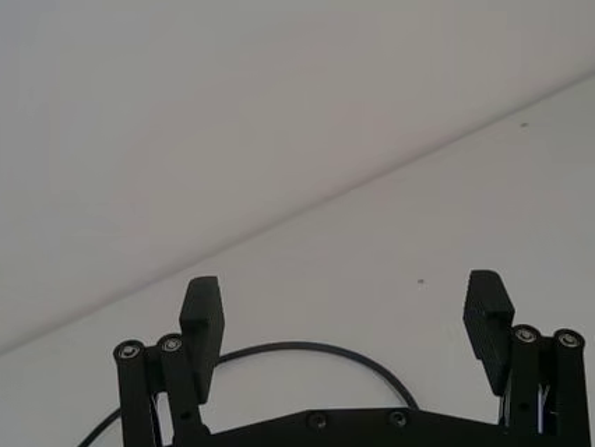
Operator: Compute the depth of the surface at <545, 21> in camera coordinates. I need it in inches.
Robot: About 26 inches
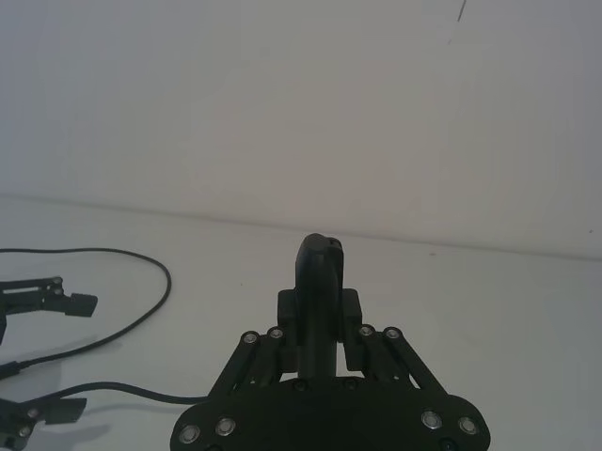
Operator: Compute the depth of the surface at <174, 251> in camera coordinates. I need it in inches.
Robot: About 20 inches
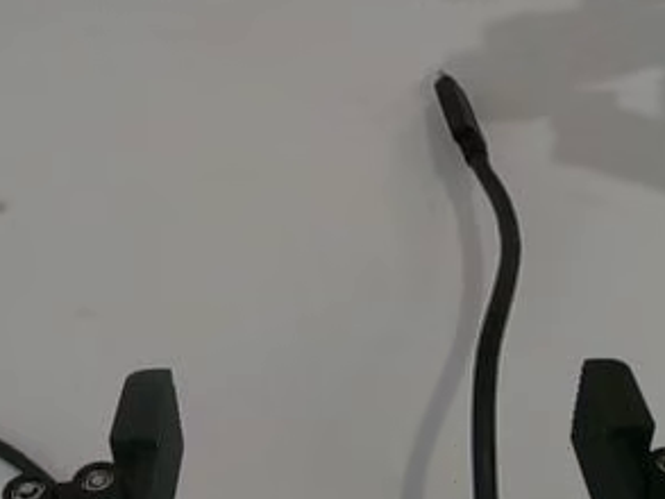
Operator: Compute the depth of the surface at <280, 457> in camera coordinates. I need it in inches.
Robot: About 12 inches
